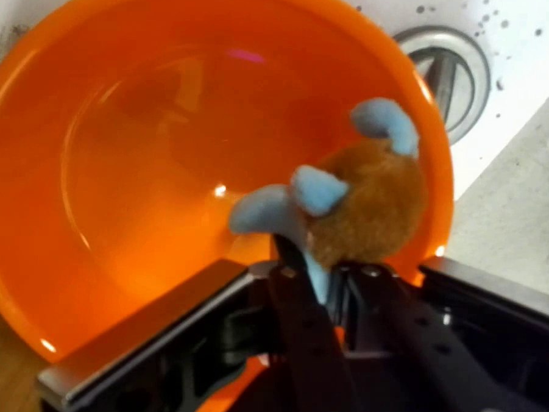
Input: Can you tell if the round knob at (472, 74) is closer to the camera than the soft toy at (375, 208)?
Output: No.
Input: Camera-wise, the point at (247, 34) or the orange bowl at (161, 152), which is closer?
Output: The point at (247, 34).
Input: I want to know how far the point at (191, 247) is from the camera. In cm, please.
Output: 21.1 cm.
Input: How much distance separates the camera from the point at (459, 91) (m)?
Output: 0.198 m.
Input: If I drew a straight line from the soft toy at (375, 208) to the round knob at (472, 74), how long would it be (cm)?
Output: 9.4 cm.
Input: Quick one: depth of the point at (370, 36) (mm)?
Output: 145 mm.
